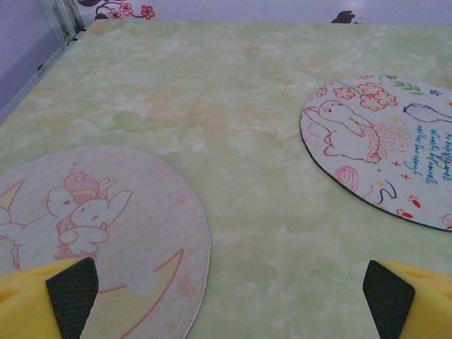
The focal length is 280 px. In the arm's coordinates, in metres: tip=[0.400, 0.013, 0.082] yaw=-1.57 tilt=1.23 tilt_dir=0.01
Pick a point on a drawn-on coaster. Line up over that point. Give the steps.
Drawn-on coaster: pixel (114, 205)
Where the gripper would land: (230, 310)
Error right in the picture: about -0.080 m
Error up in the picture: about 0.064 m
Picture right, in the arm's axes = (cos(yaw), sin(yaw)) = (cos(-1.57), sin(-1.57)) = (0.001, -1.000)
Picture up, in the arm's axes = (-sin(yaw), cos(yaw)) = (1.000, 0.001)
Move = error right * picture right + error up * picture up = -0.080 * (0.001, -1.000) + 0.064 * (1.000, 0.001) = (0.064, 0.080) m
Goal = tip + move = (0.400, 0.013) + (0.064, 0.080) = (0.464, 0.093) m
Length of the move = sqrt(0.064^2 + 0.080^2) = 0.102 m
Lined up already (within 0.02 m)? 0.102 >= 0.02, so no
